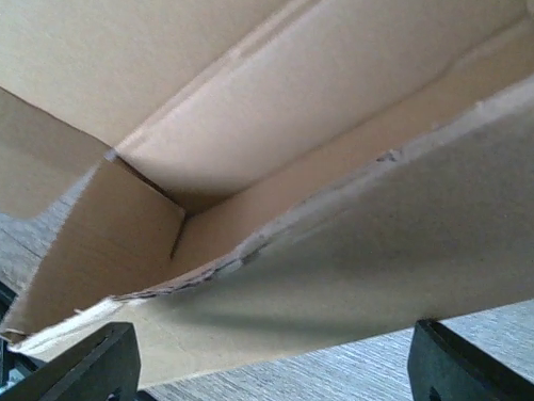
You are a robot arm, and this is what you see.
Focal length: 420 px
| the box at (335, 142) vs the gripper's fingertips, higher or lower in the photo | higher |
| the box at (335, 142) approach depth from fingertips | 9 centimetres |
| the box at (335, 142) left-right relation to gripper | right |
